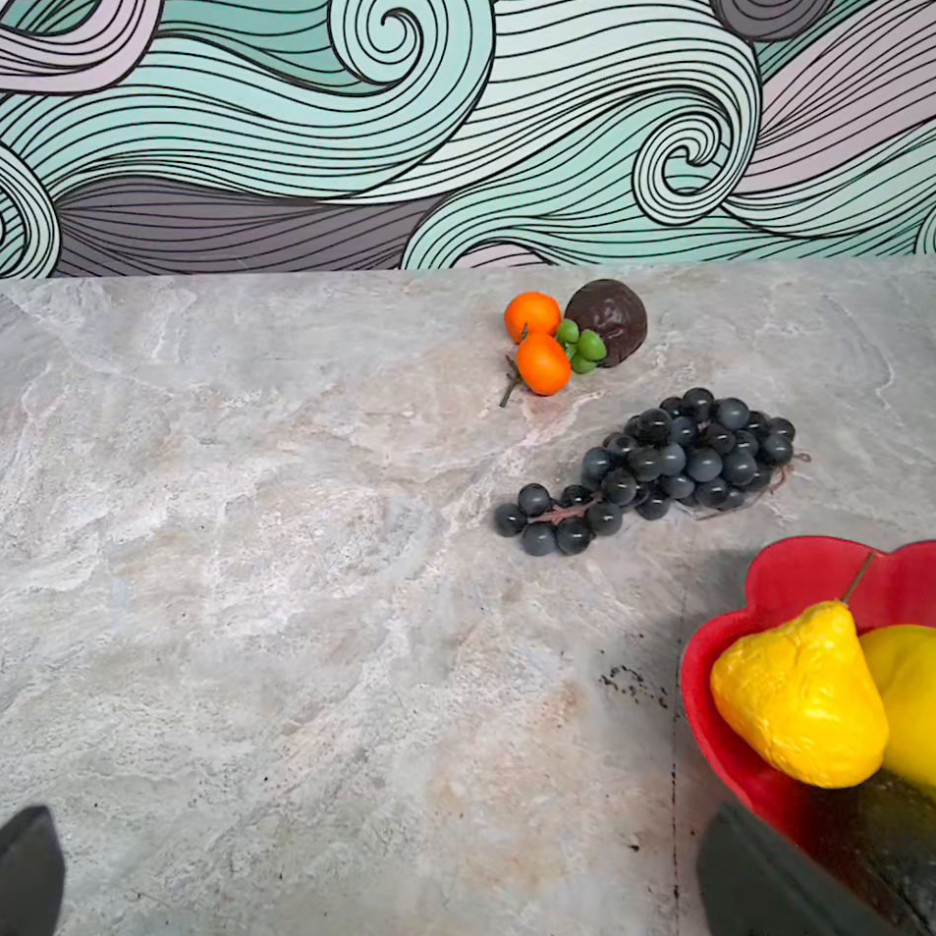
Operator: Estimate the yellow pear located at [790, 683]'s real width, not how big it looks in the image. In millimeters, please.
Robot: 51 mm
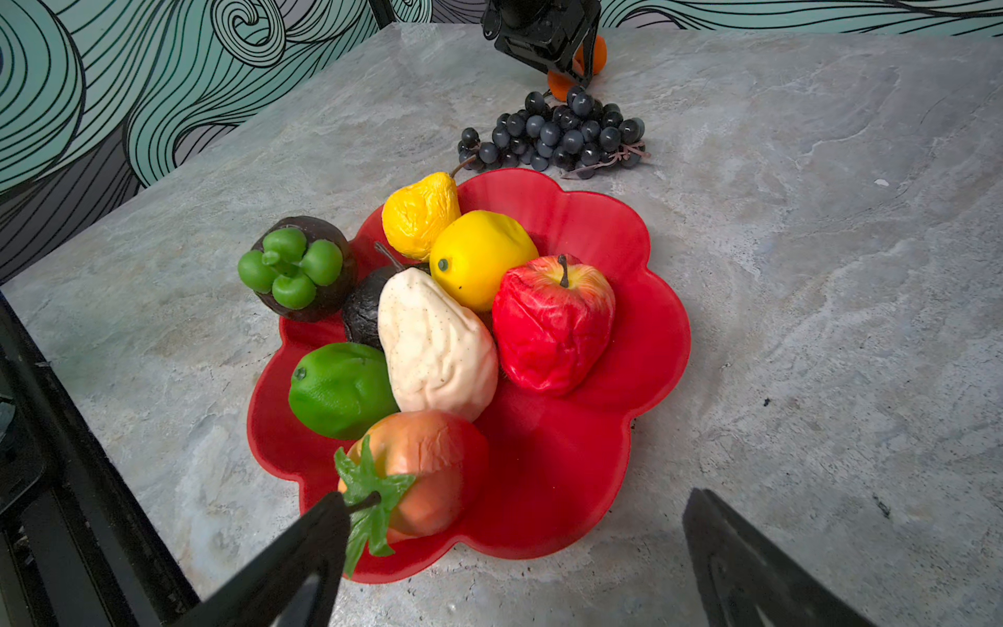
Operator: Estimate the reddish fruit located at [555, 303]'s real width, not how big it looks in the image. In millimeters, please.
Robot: 65 mm
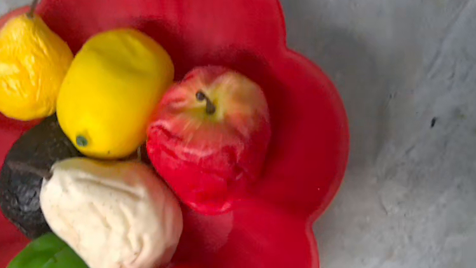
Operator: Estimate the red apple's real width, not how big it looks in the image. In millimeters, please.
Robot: 66 mm
